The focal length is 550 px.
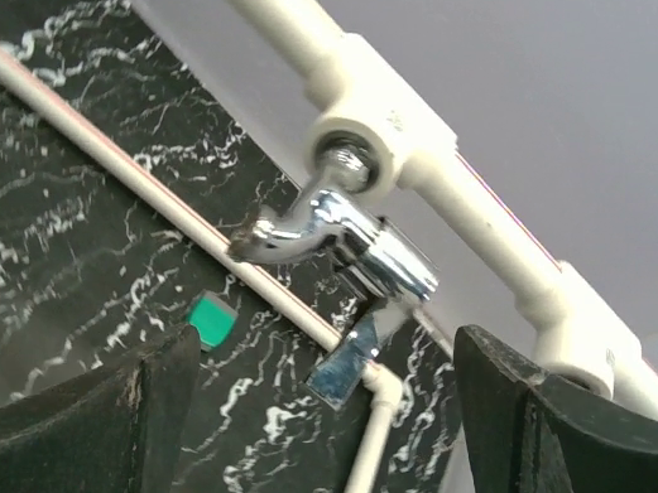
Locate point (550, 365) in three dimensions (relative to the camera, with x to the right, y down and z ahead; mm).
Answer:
(100, 53, 240)

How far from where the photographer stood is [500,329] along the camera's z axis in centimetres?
80.0

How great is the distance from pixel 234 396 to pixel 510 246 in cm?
39.5

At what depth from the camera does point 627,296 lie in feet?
2.236

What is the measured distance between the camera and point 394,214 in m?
0.768

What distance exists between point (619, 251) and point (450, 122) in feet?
0.860

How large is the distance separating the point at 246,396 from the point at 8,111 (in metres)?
0.369

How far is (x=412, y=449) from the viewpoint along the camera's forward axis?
679 millimetres

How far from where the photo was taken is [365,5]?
0.630m

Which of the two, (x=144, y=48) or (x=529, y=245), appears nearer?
(x=529, y=245)

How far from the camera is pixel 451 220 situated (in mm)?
244

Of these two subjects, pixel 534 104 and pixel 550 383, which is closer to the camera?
pixel 550 383

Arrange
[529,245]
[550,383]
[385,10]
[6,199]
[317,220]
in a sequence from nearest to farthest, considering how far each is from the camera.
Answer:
[550,383] → [317,220] → [529,245] → [6,199] → [385,10]

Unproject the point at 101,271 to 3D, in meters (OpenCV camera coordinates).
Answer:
(-0.218, 0.025, 0.535)

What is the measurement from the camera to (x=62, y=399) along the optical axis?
9.3 centimetres

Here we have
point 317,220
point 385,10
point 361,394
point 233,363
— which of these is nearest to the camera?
point 317,220

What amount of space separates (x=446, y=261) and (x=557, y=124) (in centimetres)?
24.6

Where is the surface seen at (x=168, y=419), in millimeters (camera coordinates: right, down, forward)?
(-37, 40, 125)

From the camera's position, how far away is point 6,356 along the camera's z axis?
1.478 ft

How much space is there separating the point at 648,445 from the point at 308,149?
6.57 inches

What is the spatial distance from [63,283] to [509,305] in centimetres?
56.8

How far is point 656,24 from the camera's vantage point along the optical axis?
1.721 feet

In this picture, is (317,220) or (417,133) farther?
(417,133)
